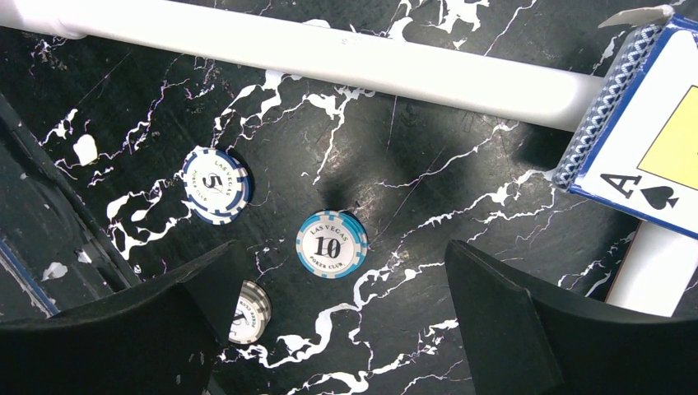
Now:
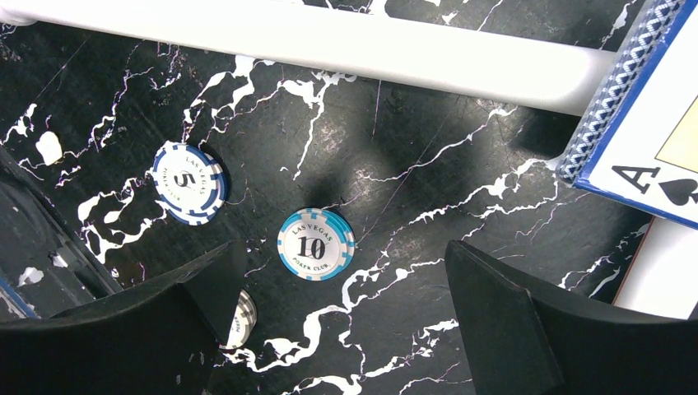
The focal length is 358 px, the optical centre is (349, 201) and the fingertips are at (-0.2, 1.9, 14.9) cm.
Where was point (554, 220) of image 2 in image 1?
[551, 226]
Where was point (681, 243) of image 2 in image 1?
[668, 248]
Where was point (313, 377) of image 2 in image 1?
[322, 373]
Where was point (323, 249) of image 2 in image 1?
[338, 249]
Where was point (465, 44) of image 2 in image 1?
[471, 67]
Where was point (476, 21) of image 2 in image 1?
[483, 47]
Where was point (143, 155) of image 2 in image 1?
[174, 158]
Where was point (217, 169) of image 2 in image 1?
[243, 173]
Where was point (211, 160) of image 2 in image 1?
[238, 164]
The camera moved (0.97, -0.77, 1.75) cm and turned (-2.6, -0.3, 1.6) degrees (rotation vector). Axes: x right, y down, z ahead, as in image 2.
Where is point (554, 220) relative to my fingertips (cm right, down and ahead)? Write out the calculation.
Match in image 1: (551, 226)
Lens distortion: small
Corrected for the turn = (551, 226) rotated by (2.6, 0.3, -1.6) degrees = (554, 204)
Shift in y = 204 - 220 = -16 px
Pixels from centre = 204 - 201 = 3 px
Depth = (focal length × move down - pixels from centre × move ahead) / shift = (358 × (-0.77) - 3 × 1.75) / (-16) = (-275.66 - 5.25) / (-16) = -280.91 / (-16) = 17.6 cm
Right of the camera = (x - centre x) × depth / focal length = (554 - 349) × 17.6 / 358 = 10.1 cm
Down from the camera = (y - centre y) × depth / focal length = (220 - 201) × 17.6 / 358 = 0.9 cm
Offset = (right, down, depth) - fingertips = (10.1, 0.9, 17.6) - (-0.2, 1.9, 14.9) = (10.3, -1.0, 2.7) cm
Between the fingers? no
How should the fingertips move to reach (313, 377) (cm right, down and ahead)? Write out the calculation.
Match in image 1: (322, 373)
Lens distortion: small
Corrected for the turn = (322, 373) rotated by (2.6, 0.3, -1.6) degrees = (329, 354)
Shift in y = 354 - 377 = -23 px
Pixels from centre = 354 - 201 = 153 px
Depth = (focal length × move down - pixels from centre × move ahead) / shift = (358 × (-0.77) - 153 × 1.75) / (-23) = (-275.66 - 267.75) / (-23) = -543.41 / (-23) = 23.6 cm
Right of the camera = (x - centre x) × depth / focal length = (313 - 349) × 23.6 / 358 = -2.4 cm
Down from the camera = (y - centre y) × depth / focal length = (377 - 201) × 23.6 / 358 = 11.6 cm
Offset = (right, down, depth) - fingertips = (-2.4, 11.6, 23.6) - (-0.2, 1.9, 14.9) = (-2.2, 9.7, 8.7) cm
Between the fingers? no
